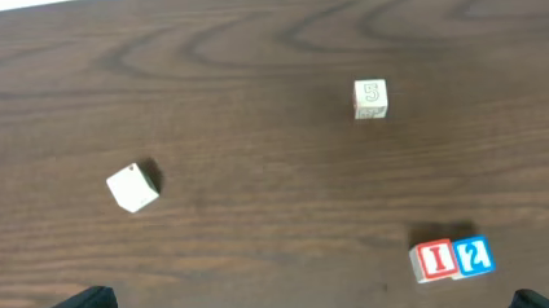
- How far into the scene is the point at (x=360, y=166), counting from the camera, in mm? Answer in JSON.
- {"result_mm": 411}
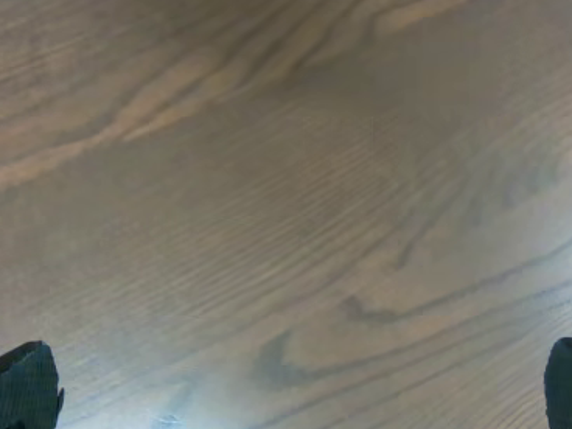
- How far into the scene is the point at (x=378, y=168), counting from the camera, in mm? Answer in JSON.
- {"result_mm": 408}
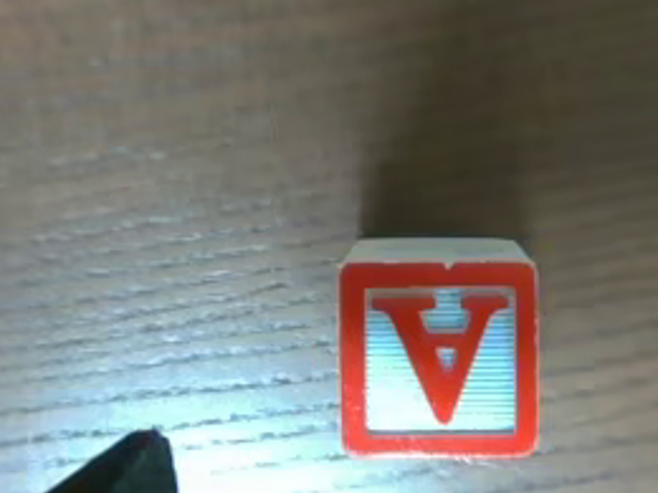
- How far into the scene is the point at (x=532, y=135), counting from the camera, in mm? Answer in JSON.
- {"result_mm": 147}
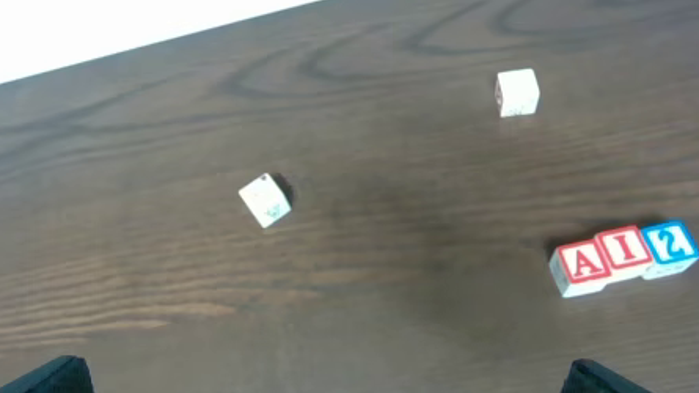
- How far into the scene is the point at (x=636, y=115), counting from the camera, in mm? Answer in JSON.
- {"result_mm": 460}
